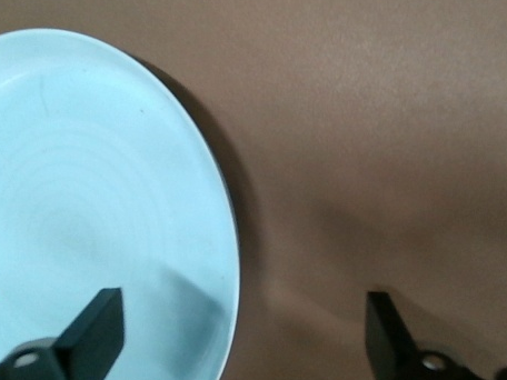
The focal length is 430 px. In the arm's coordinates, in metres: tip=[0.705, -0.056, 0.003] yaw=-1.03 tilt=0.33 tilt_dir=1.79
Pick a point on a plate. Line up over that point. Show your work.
Plate: at (65, 213)
Spot straight below the gripper: (250, 302)
Gap right in the picture ≈ -0.086 m
Gap up in the picture ≈ 0.031 m
Picture right, in the arm's axes = (cos(yaw), sin(yaw)) = (cos(-1.03), sin(-1.03)) = (0.515, -0.857)
Picture up, in the arm's axes = (-sin(yaw), cos(yaw)) = (0.857, 0.515)
Move = gap right × picture right + gap up × picture up = -0.086 × (0.515, -0.857) + 0.031 × (0.857, 0.515) = (-0.018, 0.090) m
Goal = tip + move = (0.705, -0.056) + (-0.018, 0.090) = (0.687, 0.034) m
Distance to move = √((-0.018)² + 0.090²) = 0.092 m
Lined up to begin with (within 0.02 m)? 0.092 ≥ 0.02, so no
